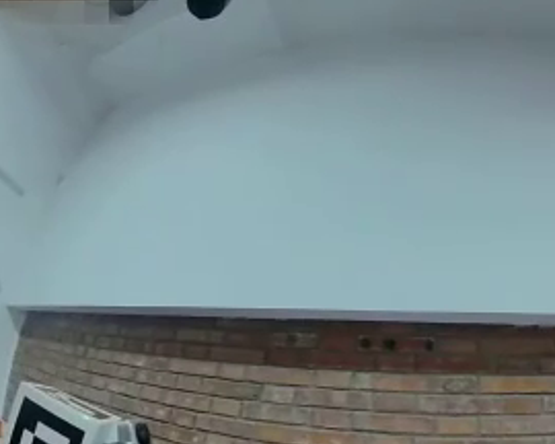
Say the depth of pixel (325, 233).
[A] 3.3 feet
[B] 4.6 feet
-> A
Is pixel (422, 358) or is pixel (153, 204) the farther one from the camera?
[A] pixel (422, 358)
[B] pixel (153, 204)
-> B
Distance from camera to pixel (268, 179): does it exceed 2 feet?
[A] Yes
[B] No
-> A
